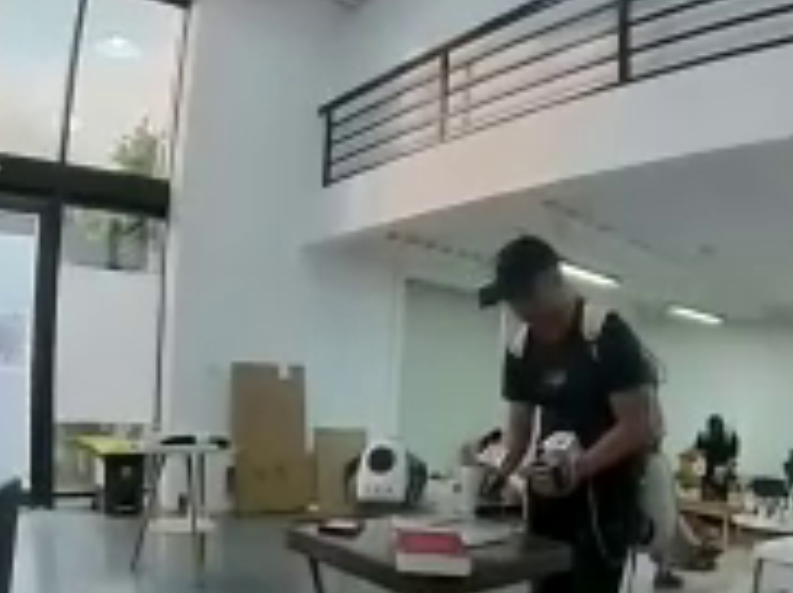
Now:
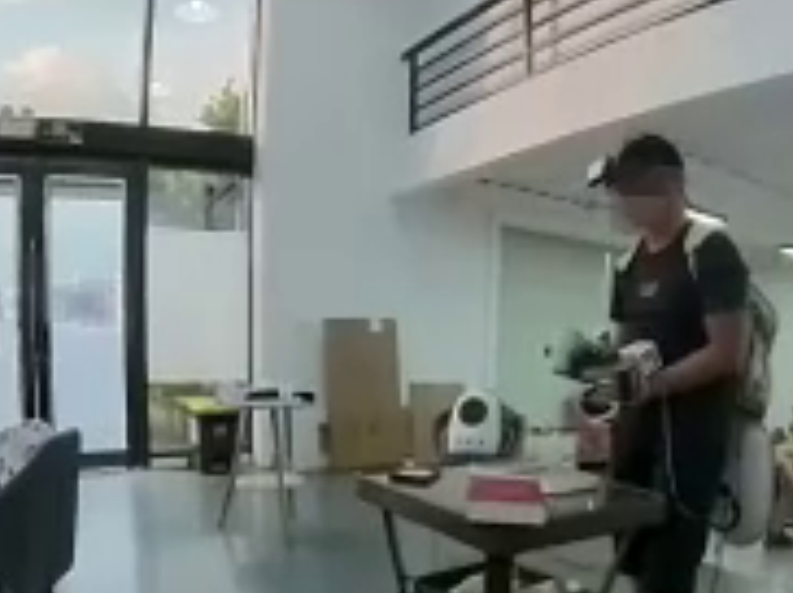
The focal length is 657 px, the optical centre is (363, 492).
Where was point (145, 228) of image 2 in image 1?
[57, 265]
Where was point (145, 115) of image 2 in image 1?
[63, 151]
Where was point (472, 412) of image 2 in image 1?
[380, 460]
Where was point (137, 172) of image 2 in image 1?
[52, 208]
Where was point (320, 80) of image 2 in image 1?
[239, 128]
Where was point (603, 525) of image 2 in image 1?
[521, 573]
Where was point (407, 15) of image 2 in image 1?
[326, 71]
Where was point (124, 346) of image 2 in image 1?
[30, 384]
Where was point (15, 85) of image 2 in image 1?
out of view
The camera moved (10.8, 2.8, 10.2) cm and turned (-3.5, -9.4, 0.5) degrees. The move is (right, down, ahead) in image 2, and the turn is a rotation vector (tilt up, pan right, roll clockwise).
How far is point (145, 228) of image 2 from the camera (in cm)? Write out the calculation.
Same point in image 1: (57, 265)
Lens distortion: too large to triangulate
Depth ~ 499.6 cm
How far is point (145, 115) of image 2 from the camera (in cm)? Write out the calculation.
Same point in image 1: (63, 151)
Lens distortion: too large to triangulate
Depth ~ 476.1 cm
